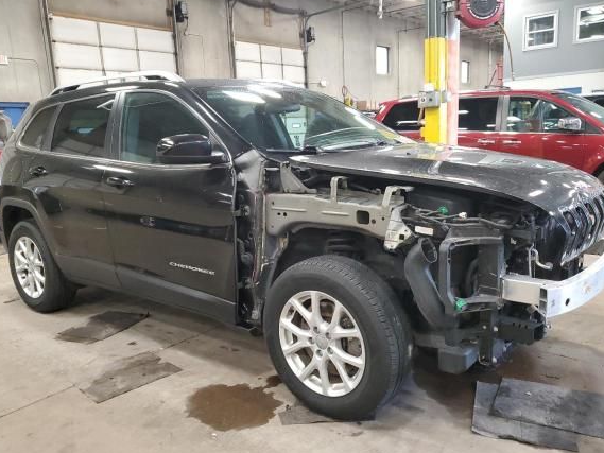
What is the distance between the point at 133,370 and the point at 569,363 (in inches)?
99.1

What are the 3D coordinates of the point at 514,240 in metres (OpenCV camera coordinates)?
(0.84, 0.06, 2.10)

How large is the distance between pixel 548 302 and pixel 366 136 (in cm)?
165

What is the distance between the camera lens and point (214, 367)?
3113mm

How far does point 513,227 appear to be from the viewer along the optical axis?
207cm

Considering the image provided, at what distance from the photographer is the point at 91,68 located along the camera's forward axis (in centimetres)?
1283

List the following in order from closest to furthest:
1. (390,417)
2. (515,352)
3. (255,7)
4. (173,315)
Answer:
(390,417) → (515,352) → (173,315) → (255,7)

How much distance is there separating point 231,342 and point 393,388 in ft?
4.81

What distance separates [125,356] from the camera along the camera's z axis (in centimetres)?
330

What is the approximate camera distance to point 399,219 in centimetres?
219

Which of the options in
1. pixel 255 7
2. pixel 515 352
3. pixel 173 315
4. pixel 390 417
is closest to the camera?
pixel 390 417

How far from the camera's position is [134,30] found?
13.5 m

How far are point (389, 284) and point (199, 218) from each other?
107cm

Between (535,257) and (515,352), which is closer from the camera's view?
(535,257)

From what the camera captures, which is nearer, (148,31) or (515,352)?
(515,352)

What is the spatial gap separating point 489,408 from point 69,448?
76.5 inches

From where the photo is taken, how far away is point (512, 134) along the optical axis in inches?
296

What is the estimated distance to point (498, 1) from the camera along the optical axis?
6.27 m

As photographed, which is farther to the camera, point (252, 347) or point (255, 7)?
point (255, 7)

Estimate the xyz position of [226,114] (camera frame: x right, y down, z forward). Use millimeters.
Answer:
(-409, -611, 2912)

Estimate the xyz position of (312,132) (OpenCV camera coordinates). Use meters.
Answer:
(0.06, -0.55, 3.11)

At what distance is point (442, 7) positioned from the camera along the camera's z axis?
651 cm

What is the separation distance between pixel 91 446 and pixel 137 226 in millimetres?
1250
